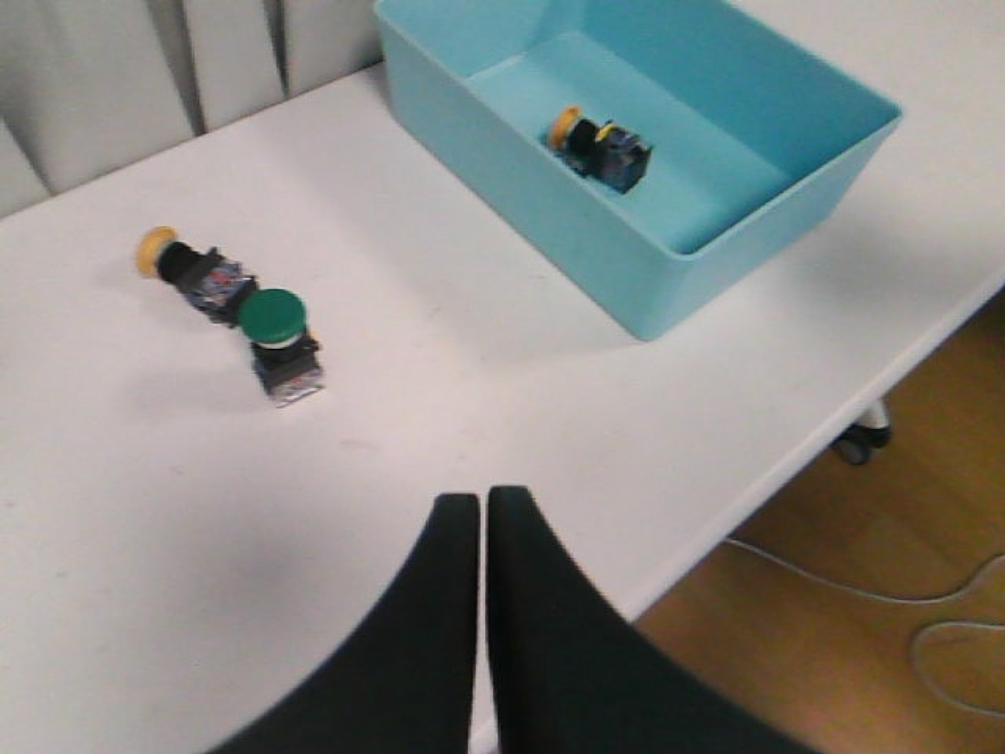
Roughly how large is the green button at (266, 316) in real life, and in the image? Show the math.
Real size: about 3.6 cm
Edge pixels: (239, 316), (305, 316)
Size in pixels = 305 - 239 = 66 px
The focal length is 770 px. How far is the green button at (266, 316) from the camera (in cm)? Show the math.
Distance = focal length * real size / size in pixels = 770 * 3.6 / 66 = 42.0 cm
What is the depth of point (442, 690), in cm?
6.6
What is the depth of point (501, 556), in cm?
9.5
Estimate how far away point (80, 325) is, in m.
0.518
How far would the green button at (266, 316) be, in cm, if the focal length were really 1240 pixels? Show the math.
Distance = focal length * real size / size in pixels = 1240 * 3.6 / 66 = 67.6 cm
